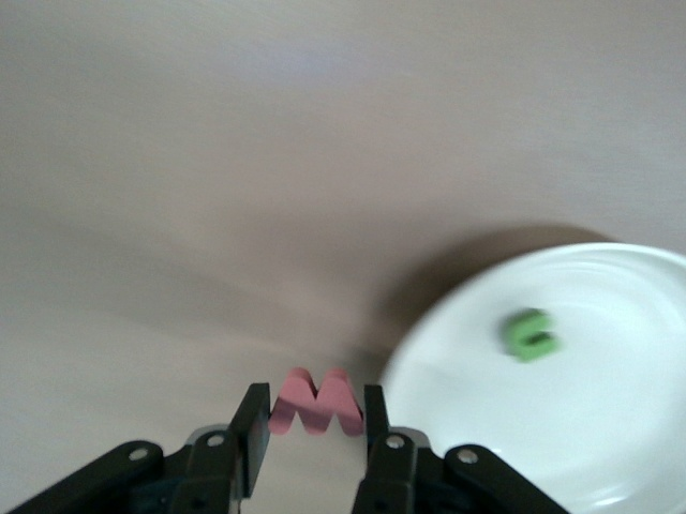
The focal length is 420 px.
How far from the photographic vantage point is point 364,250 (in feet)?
0.677

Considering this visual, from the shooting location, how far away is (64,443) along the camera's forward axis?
24.0 cm

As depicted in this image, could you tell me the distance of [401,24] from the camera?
17.4cm

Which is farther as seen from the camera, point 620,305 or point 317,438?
point 317,438

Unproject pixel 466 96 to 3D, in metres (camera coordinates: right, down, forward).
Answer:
(0.054, -0.072, 0.185)

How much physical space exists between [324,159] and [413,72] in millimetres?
54

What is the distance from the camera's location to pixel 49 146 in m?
0.186

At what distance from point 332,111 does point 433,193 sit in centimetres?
6.0

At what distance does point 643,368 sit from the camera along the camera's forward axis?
0.229m

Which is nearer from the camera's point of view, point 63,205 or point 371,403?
point 371,403

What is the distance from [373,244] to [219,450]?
0.120 meters

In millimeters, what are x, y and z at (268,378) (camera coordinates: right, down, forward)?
(-43, 66, 230)

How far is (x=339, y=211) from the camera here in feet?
0.656

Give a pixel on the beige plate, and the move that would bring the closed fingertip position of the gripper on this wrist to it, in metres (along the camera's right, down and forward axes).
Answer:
[600, 429], offset (0.162, 0.042, 0.079)

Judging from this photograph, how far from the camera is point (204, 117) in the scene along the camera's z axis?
0.184 metres

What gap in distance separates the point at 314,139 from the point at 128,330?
14.0cm

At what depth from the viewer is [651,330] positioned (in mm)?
219

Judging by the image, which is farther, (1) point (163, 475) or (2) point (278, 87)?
(2) point (278, 87)
